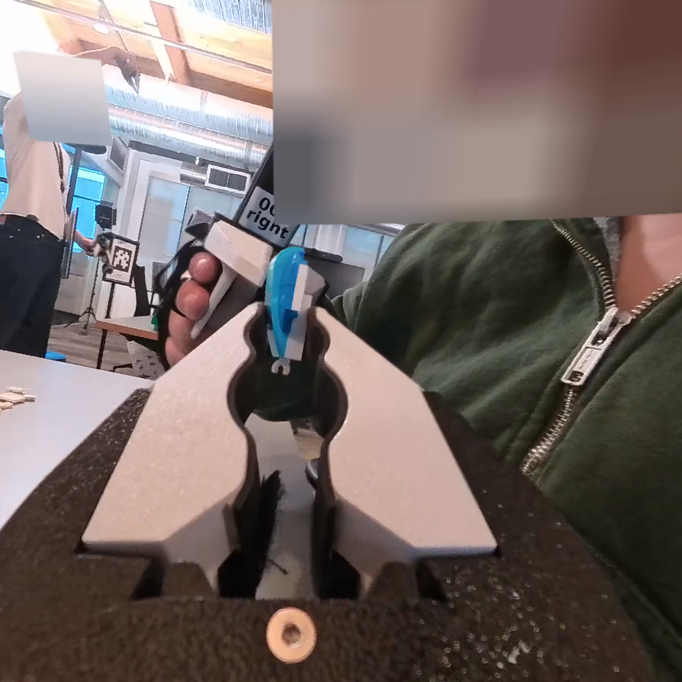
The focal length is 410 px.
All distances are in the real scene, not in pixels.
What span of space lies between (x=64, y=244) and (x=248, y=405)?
2093mm

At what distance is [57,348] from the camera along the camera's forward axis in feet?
12.82

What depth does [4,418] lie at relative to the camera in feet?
1.26

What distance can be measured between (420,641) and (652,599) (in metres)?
0.12

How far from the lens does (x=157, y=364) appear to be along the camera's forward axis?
2641 mm

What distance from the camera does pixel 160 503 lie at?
2.55 inches

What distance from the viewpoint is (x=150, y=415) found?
0.08 metres

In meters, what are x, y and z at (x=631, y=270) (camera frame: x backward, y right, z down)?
(-0.214, 0.134, -0.032)

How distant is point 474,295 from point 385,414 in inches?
8.43

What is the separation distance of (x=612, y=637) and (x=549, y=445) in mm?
138

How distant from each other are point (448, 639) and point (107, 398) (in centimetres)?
61.2

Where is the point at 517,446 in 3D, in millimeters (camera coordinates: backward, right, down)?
(-194, 77, 48)

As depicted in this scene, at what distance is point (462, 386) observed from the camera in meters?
0.24

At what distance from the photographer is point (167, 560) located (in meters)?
0.06

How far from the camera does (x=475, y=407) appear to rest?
0.727 feet

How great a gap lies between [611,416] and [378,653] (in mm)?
147

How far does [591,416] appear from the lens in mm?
168

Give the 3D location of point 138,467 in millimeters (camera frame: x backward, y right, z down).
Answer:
(-70, -38, 24)
